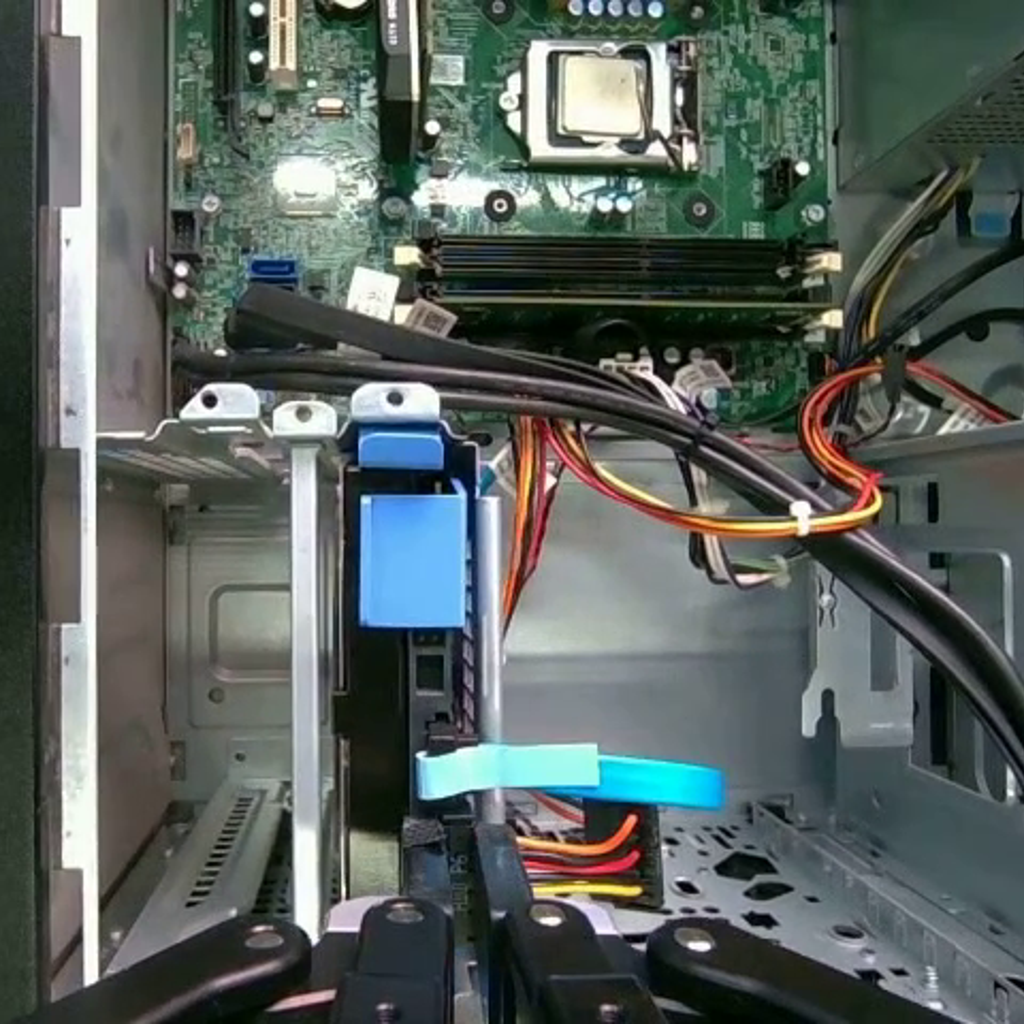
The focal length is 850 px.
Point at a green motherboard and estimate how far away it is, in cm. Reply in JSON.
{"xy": [278, 176], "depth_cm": 30.6}
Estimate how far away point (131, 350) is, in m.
0.257
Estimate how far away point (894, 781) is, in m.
0.283
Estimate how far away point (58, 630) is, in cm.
15.1
